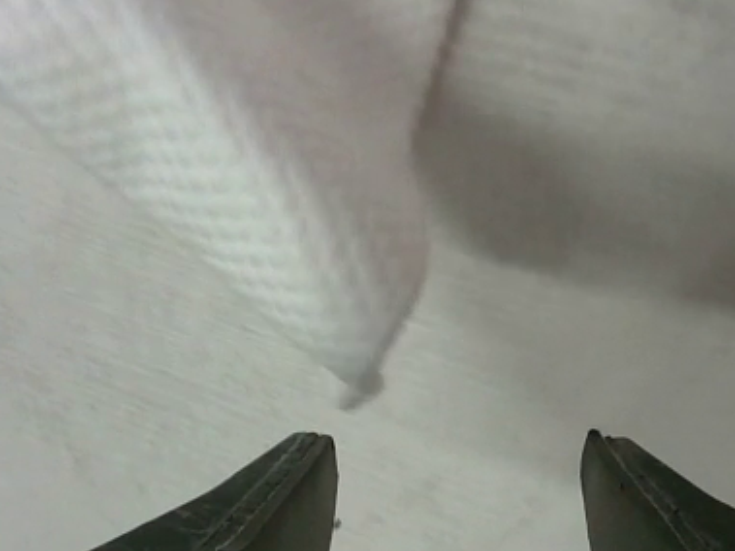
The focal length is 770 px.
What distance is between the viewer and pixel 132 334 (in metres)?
0.248

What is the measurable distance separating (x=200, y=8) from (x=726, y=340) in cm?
13.7

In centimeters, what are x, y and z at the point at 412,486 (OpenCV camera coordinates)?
(1.4, 6.6, 23.6)

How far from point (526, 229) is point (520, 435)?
0.208 feet

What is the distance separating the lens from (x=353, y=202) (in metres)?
0.122

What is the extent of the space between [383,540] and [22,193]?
0.155 metres

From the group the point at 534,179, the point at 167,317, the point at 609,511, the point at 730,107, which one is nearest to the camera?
the point at 609,511

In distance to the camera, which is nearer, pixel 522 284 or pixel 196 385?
pixel 522 284

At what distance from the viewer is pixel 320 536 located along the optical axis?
5.47 inches

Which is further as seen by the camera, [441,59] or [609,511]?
[441,59]

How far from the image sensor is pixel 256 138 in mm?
120

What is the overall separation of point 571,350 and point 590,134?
0.057 meters

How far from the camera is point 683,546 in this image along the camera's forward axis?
0.082m

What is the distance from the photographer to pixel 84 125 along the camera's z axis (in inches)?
4.95

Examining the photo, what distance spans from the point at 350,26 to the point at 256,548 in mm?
122

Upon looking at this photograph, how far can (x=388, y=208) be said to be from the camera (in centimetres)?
12.6

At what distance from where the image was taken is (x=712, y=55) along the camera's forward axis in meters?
0.152

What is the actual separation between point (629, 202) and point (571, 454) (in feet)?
0.253

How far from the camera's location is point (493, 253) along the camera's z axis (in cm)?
19.0

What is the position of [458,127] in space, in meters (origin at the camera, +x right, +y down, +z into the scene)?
(0.021, -0.034, 0.179)

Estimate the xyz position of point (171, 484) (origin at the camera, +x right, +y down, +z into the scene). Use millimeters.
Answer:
(-70, 75, 277)

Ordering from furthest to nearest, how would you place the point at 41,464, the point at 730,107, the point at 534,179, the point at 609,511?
1. the point at 41,464
2. the point at 534,179
3. the point at 730,107
4. the point at 609,511

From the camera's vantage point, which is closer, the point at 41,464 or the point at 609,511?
the point at 609,511
